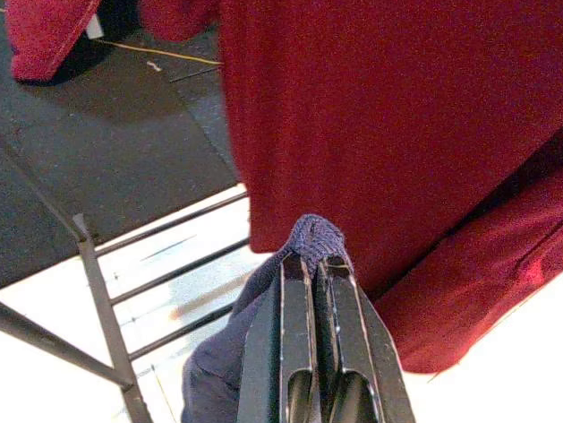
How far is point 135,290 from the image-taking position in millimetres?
722

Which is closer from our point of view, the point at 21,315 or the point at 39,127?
the point at 21,315

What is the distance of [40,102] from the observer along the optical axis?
1031 mm

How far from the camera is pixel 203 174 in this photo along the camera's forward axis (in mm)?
971

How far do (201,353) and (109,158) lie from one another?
946 mm

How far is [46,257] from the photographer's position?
0.811 metres

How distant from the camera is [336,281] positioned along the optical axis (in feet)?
0.285

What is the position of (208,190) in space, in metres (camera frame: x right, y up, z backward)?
(-0.190, 0.055, -0.948)

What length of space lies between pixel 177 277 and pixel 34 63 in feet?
2.620

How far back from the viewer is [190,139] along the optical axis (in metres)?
1.029

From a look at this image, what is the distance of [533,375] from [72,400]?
38.79 inches

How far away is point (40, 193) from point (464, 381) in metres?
0.910

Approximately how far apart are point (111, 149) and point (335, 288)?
40.37 inches

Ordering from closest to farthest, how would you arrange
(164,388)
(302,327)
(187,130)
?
(302,327) < (164,388) < (187,130)

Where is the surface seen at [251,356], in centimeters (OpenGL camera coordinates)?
(-0.6, -3.0, -7.6)

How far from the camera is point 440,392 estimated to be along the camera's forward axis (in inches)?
30.25

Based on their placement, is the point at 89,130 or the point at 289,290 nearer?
the point at 289,290

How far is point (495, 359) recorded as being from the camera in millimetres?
817

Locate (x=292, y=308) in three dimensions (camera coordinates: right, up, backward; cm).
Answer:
(0.2, -2.2, -8.2)

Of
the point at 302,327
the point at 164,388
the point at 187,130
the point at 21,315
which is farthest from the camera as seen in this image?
the point at 187,130

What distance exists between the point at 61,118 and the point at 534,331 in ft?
4.431

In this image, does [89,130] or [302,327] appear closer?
[302,327]

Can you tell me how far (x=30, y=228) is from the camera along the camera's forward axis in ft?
2.741
